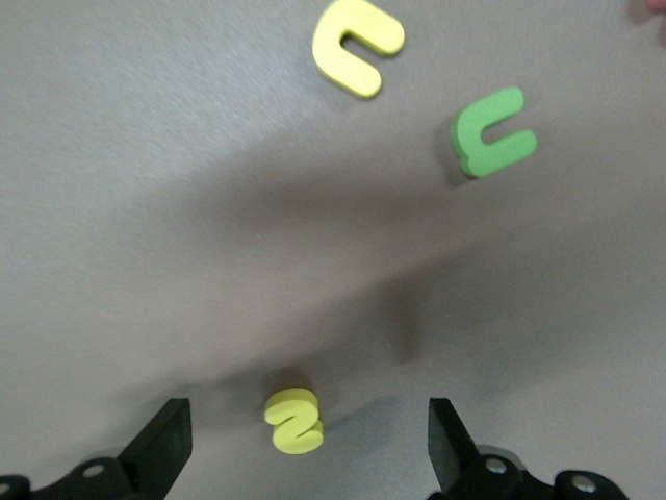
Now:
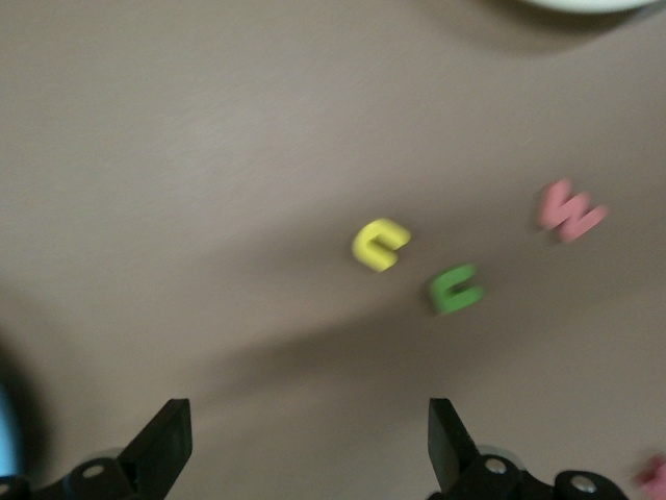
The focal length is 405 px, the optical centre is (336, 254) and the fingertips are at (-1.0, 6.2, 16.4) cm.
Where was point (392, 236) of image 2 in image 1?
[375, 29]
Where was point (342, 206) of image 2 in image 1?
out of view
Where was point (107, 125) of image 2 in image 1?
out of view
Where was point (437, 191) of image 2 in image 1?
out of view
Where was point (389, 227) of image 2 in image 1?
[367, 11]
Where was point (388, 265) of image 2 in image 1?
[377, 84]
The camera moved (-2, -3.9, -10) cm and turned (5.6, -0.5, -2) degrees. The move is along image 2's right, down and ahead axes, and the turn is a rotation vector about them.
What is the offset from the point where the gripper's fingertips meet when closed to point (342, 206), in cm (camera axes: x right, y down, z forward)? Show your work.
In image 1: out of view, so can't triangulate
Depth by eye ≈ 22.6 cm
Right of the camera = (x − centre x) × depth / focal length = (342 − 336) × 22.6 / 405 = 0.3 cm
Down from the camera = (y − centre y) × depth / focal length = (206 − 254) × 22.6 / 405 = -2.7 cm
Offset = (right, down, depth) − fingertips = (0.3, -2.7, 22.6) − (-1.0, 6.2, 16.4) = (1.3, -8.9, 6.2) cm
Is that point where the fingertips would close? no
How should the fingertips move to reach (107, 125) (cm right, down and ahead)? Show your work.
In image 1: out of view, so can't triangulate
Depth by eye ≈ 21.2 cm
Right of the camera = (x − centre x) × depth / focal length = (107 − 336) × 21.2 / 405 = -12.0 cm
Down from the camera = (y − centre y) × depth / focal length = (125 − 254) × 21.2 / 405 = -6.8 cm
Offset = (right, down, depth) − fingertips = (-12.0, -6.8, 21.2) − (-1.0, 6.2, 16.4) = (-11.0, -13.0, 4.8) cm
Is that point where the fingertips would close? no
